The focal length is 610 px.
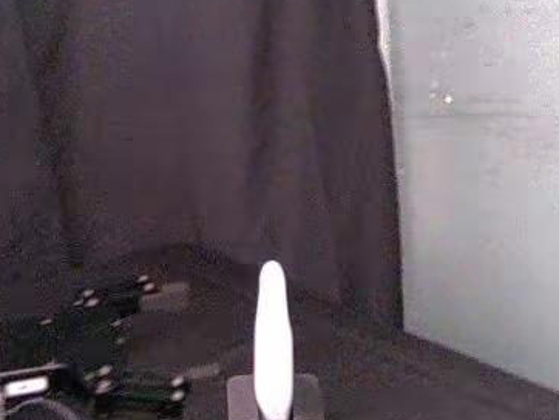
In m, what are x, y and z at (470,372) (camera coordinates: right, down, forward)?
(0.156, 0.134, 0.526)

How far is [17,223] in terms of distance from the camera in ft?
2.413

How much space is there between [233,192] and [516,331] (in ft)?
1.382

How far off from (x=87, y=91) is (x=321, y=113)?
1.076ft

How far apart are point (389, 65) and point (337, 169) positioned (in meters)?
0.166

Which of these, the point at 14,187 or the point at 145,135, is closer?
the point at 14,187

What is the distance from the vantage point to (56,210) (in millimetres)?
759

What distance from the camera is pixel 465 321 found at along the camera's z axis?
0.897m

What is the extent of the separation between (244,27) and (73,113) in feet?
0.845

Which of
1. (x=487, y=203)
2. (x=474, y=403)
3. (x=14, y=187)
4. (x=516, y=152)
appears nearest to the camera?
(x=474, y=403)

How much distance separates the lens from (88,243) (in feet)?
2.622

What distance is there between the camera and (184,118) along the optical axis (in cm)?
81.6

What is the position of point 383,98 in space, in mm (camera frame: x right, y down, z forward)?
(144, -158, 858)

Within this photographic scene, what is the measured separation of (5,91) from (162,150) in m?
0.217

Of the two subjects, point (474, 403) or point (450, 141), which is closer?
point (474, 403)

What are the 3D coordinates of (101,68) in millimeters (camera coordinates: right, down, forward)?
(-225, -178, 741)

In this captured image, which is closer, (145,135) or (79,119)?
(79,119)

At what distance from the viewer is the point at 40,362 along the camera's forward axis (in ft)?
1.150

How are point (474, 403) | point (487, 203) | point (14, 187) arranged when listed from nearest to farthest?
1. point (474, 403)
2. point (14, 187)
3. point (487, 203)

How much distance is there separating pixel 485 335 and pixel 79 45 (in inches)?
26.33

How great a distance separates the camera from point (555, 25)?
0.695 metres

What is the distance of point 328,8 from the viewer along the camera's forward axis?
2.715ft

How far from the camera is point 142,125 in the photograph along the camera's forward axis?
79.0 centimetres
